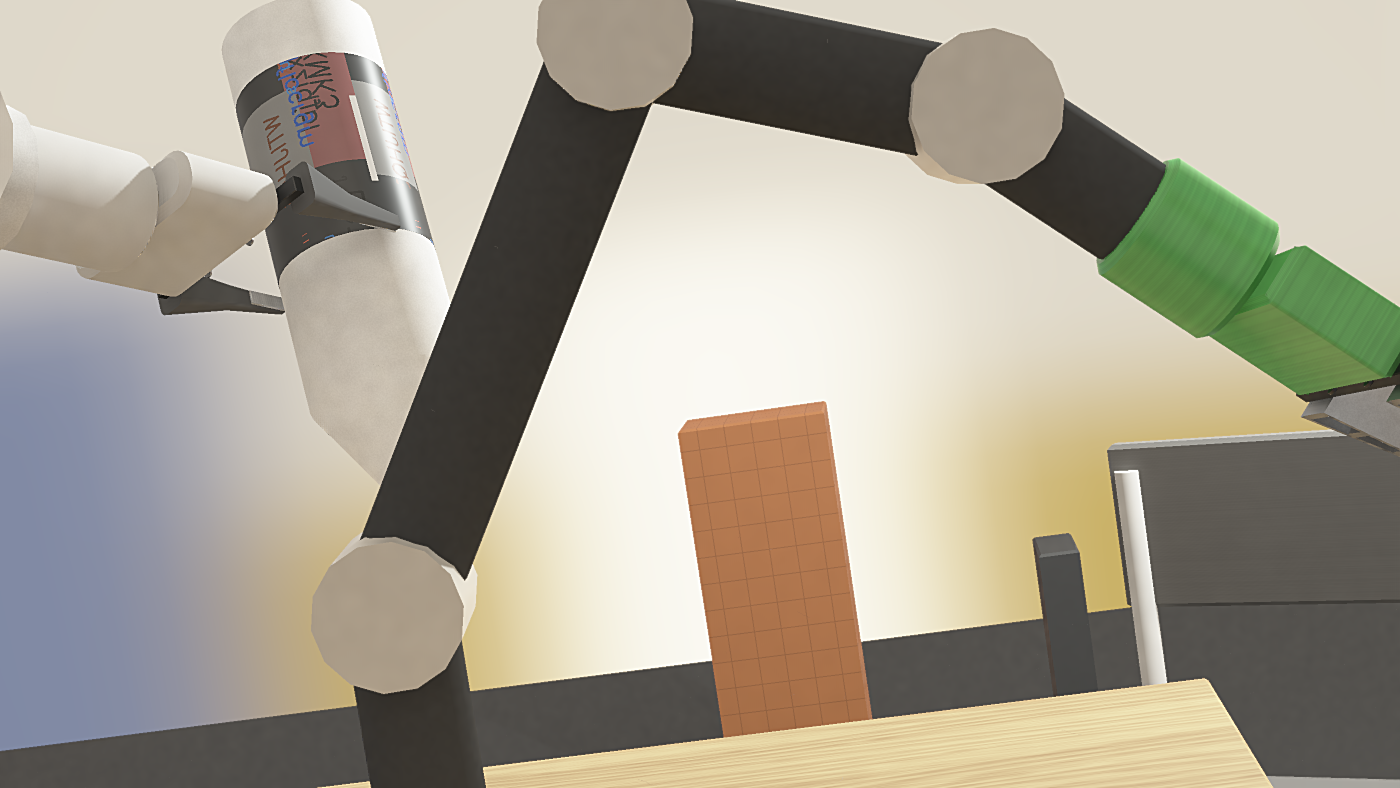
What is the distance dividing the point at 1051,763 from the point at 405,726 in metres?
0.361

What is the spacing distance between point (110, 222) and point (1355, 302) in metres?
0.575

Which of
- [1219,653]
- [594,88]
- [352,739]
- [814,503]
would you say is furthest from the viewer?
[352,739]

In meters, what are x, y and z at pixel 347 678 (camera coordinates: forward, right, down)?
(0.756, -0.127, 0.102)

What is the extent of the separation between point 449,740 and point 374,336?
372mm

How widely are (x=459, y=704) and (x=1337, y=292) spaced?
1.148 ft

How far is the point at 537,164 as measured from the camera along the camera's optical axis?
750 mm

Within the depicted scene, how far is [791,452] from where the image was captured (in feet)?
12.723

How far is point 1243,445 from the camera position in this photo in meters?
2.309

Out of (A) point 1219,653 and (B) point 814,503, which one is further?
(A) point 1219,653

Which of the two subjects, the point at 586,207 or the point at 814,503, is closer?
the point at 586,207

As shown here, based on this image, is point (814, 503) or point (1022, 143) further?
point (814, 503)

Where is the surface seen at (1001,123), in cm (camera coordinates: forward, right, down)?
(75.2, 10.8, -9.7)

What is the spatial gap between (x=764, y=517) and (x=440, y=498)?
124.02 inches

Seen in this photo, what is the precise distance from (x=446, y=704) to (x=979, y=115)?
11.34 inches

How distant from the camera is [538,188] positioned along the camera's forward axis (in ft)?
2.461

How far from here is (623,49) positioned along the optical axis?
736 mm

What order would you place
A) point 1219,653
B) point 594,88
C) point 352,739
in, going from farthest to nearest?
point 352,739
point 1219,653
point 594,88

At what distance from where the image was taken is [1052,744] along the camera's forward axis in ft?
3.368

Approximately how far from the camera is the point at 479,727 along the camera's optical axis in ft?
16.541

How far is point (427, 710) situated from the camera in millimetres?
768

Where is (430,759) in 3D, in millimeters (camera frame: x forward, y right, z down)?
(769, -98, 134)

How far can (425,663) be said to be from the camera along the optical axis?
756 millimetres
